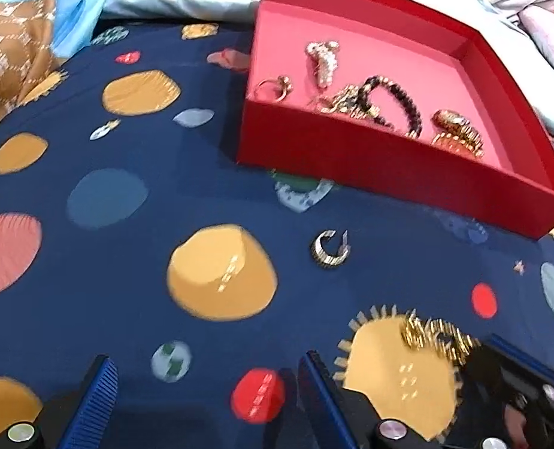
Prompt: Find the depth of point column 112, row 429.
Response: Roughly 104 millimeters.

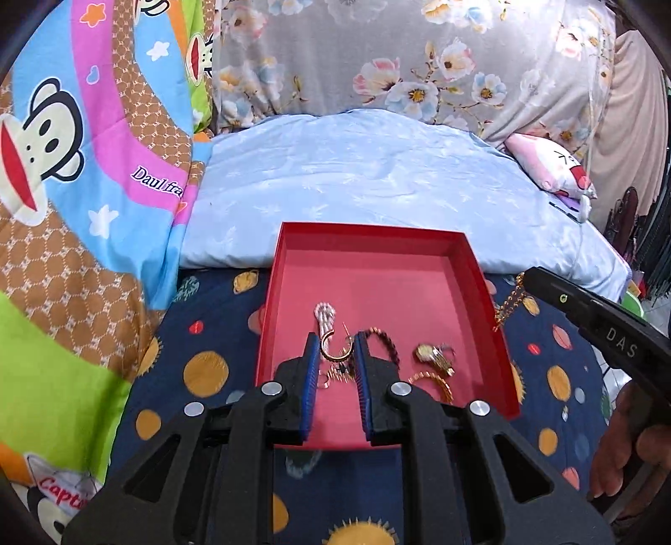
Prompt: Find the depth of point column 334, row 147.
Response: Roughly 682 millimeters.

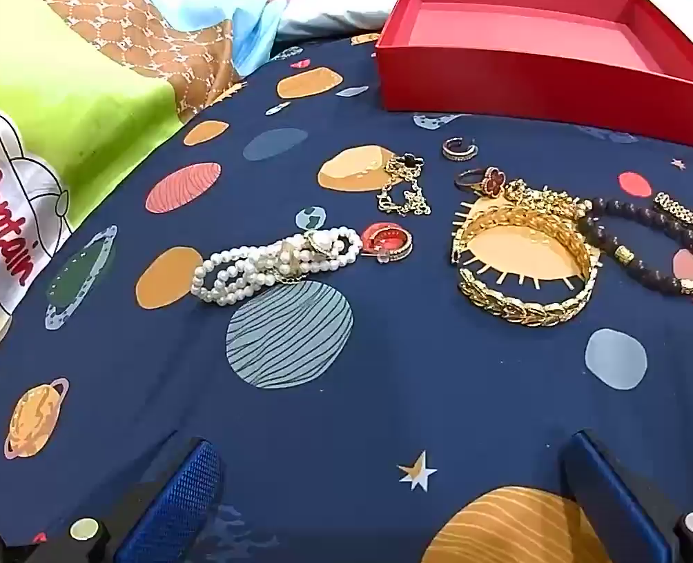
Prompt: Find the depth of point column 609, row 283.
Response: Roughly 144 millimeters.

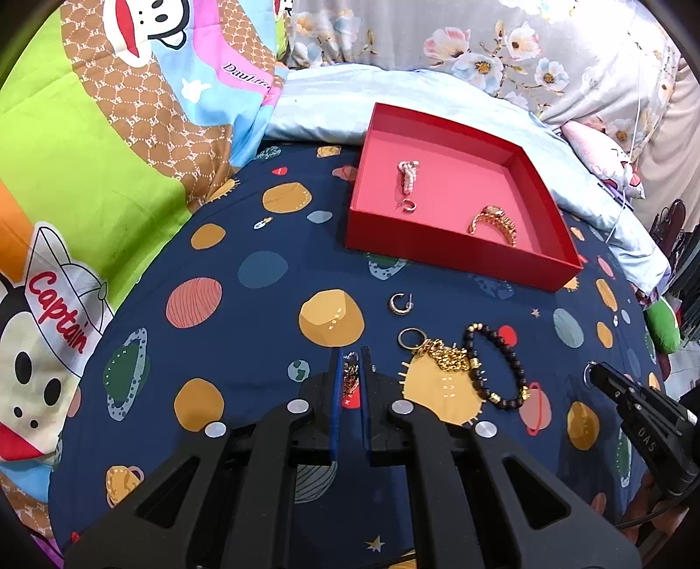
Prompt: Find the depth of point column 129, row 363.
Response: Roughly 141 millimeters.

